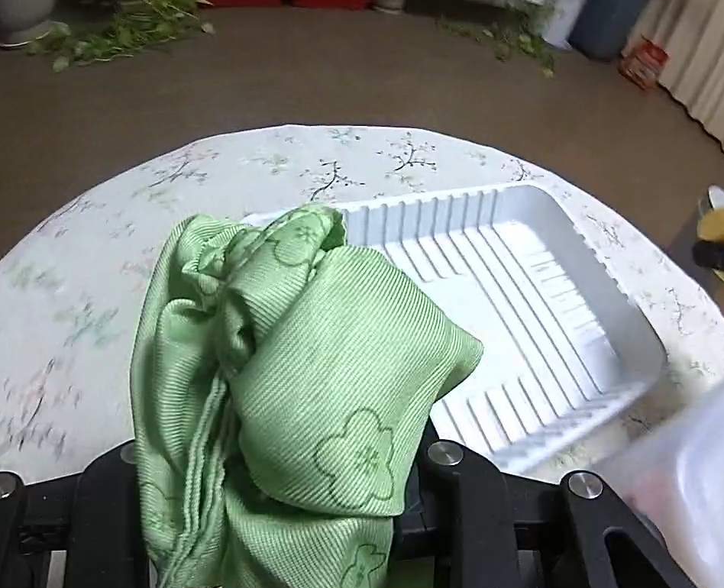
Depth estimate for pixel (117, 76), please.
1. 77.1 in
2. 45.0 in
2
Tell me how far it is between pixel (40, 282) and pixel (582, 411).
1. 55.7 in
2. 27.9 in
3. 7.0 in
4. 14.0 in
4
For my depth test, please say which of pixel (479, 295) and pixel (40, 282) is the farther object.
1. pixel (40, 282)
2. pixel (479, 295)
2
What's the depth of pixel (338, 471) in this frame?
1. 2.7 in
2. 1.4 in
1
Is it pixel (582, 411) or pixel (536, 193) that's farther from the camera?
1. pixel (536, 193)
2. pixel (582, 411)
1
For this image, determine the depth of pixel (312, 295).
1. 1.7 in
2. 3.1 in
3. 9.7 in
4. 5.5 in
2
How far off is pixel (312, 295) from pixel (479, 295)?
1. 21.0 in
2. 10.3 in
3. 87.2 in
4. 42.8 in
2
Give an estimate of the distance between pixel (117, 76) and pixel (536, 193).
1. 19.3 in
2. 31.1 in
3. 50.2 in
3
